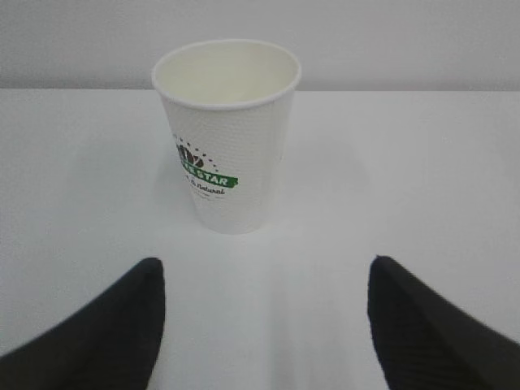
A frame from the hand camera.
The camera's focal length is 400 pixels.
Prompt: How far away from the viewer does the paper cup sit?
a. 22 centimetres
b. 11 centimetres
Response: a

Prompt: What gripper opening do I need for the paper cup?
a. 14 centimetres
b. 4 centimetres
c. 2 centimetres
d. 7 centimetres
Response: d

